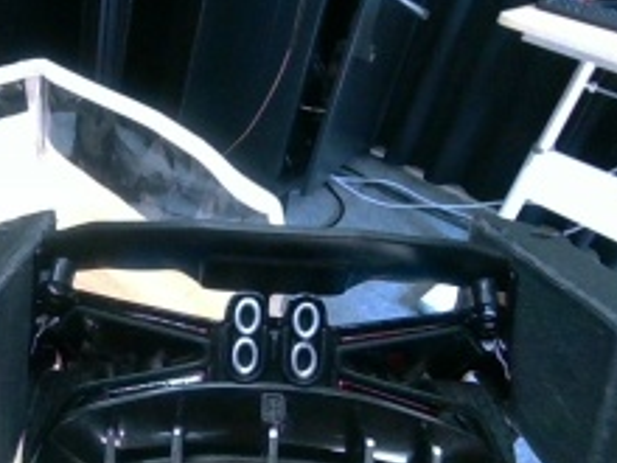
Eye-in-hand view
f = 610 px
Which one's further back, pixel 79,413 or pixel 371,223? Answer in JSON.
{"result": "pixel 371,223"}
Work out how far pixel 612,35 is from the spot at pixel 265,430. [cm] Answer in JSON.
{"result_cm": 145.4}
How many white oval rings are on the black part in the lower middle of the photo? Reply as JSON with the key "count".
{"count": 4}
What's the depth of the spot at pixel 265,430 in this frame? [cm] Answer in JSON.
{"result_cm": 7.9}
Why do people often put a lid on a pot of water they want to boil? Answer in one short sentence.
The lid keeps heat in, so the water boils sooner.
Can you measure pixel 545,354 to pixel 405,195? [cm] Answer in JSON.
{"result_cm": 209.9}
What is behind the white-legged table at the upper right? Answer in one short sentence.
A dark curtain is behind the white-legged table.
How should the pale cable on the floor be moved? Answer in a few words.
Lift it gently, without tugging or kinking it.
